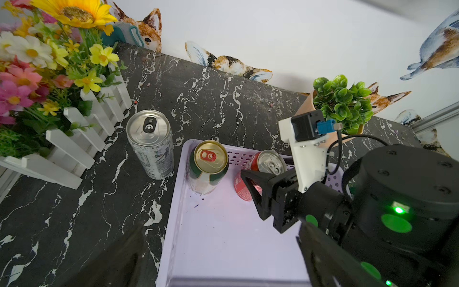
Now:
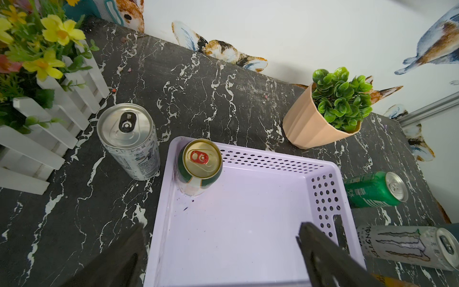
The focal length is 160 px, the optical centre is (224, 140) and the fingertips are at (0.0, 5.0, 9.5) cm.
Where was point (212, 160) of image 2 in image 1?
[219, 158]
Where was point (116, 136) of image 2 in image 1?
[141, 136]
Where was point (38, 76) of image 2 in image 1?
[83, 90]
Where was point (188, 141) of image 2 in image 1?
[199, 142]
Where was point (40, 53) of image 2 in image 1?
[86, 73]
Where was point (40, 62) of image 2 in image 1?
[85, 79]
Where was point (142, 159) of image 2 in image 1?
[160, 156]
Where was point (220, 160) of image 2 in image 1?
[226, 158]
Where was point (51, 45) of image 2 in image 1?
[94, 66]
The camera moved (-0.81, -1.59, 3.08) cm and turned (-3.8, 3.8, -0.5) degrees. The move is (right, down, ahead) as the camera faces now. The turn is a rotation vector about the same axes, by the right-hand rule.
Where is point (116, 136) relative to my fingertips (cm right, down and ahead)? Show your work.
In image 1: (141, 136)
Lens distortion: small
With the camera's turn undone = (141, 136) rotated by (3.8, -3.8, 0.5) degrees = (127, 124)
Disparity in y = 124 - 136 = -12 px
Pixels from centre = 124 - 140 = -16 px
Depth = (focal length * move down - pixels from centre * move ahead) / disparity = (160 * (-1.59) - (-16) * 3.08) / (-12) = (-254.4 - (-49.28)) / (-12) = -205.12 / (-12) = 17.1 cm
Right of the camera = (x - centre x) * depth / focal length = (116 - 224) * 17.1 / 160 = -11.5 cm
Down from the camera = (y - centre y) * depth / focal length = (136 - 140) * 17.1 / 160 = -0.4 cm
Offset = (right, down, depth) - fingertips = (-11.5, -0.4, 17.1) - (0.0, 5.0, 9.5) = (-11.5, -5.4, 7.6) cm
Would the fingertips close on that exact spot? no
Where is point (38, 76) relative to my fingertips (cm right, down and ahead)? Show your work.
In image 1: (83, 90)
Lens distortion: small
With the camera's turn undone = (83, 90) rotated by (3.8, -3.8, 0.5) degrees = (60, 73)
Disparity in x = 60 - 38 = 22 px
Pixels from centre = 60 - 224 = -164 px
Depth = (focal length * move right - pixels from centre * move ahead) / disparity = (160 * (-0.81) - (-164) * 3.08) / 22 = (-129.6 - (-505.12)) / 22 = 375.52 / 22 = 17.1 cm
Right of the camera ≈ -19.9 cm
Down from the camera ≈ -6.3 cm
Offset = (right, down, depth) - fingertips = (-19.9, -6.3, 17.1) - (0.0, 5.0, 9.5) = (-19.9, -11.3, 7.6) cm
Would the fingertips close on that exact spot? no
